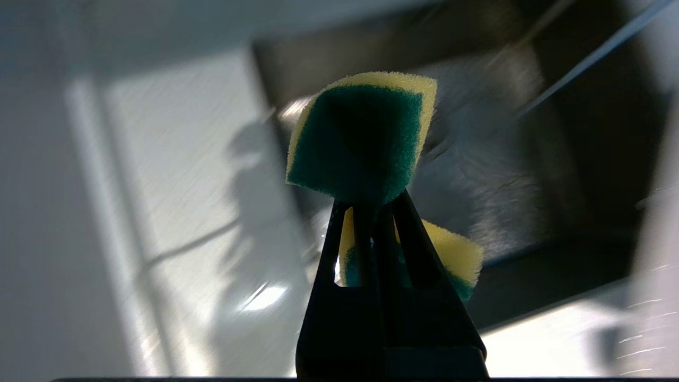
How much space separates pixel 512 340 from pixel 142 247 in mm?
419

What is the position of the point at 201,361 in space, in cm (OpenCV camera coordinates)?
(-14.7, 17.5, 36.4)

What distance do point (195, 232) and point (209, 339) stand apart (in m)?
0.119

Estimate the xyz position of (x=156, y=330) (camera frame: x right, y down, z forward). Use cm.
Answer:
(-19.1, 14.0, 35.8)

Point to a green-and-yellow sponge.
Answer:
[360, 138]

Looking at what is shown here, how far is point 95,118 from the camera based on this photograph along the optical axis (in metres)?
0.363

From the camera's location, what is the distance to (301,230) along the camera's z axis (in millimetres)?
400

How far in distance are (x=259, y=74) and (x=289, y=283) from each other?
0.256m

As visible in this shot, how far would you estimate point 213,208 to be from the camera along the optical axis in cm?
40.0

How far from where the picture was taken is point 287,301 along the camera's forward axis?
38.9cm

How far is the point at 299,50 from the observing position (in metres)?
0.440

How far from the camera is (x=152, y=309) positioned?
14.24 inches

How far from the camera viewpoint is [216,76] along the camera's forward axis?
41.6 cm

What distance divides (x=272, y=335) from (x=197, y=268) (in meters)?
0.114

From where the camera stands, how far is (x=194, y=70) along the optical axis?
0.415 m
